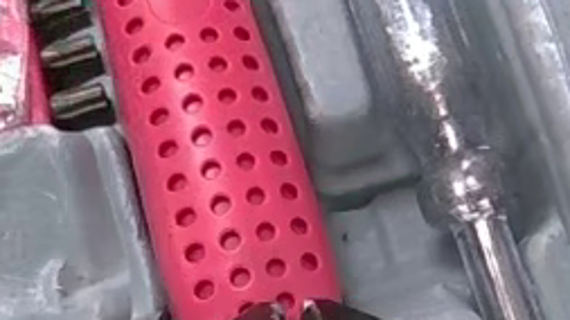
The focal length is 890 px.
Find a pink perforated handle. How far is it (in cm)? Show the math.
Position in the image: (192, 57)
Opposite edges: (111, 71), (257, 30)
Size in pixels = sqrt((257 - 111)**2 + (71 - 30)**2) = 152 px
Physical size ~ 2.1 cm
Depth = focal length * physical size / size in pixels = 890 * 2.1 / 152 = 12.3 cm
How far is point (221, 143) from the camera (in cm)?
11.4
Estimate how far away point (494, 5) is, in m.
0.114
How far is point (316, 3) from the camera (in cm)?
12.6
